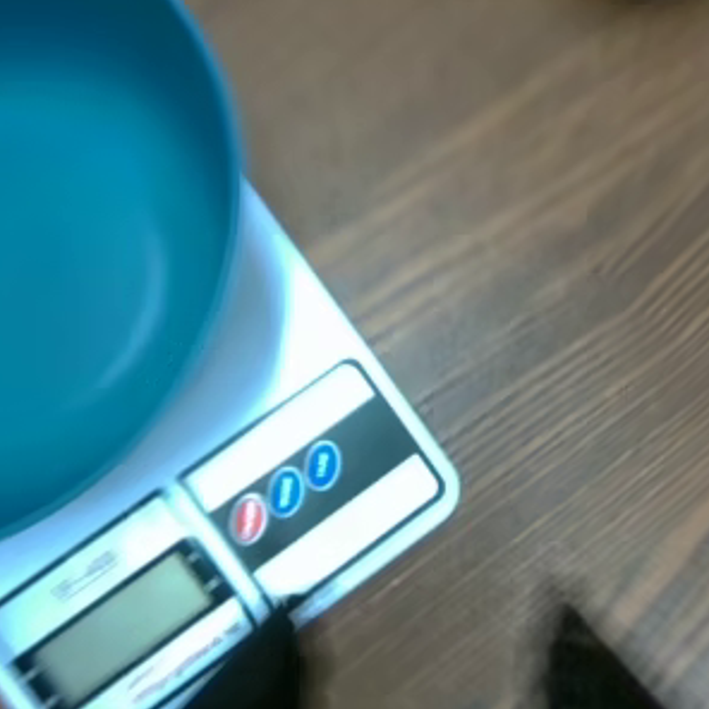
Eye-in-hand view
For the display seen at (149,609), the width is 21 millimetres.
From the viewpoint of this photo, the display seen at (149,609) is 243 millimetres away.
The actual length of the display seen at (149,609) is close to 53 millimetres.
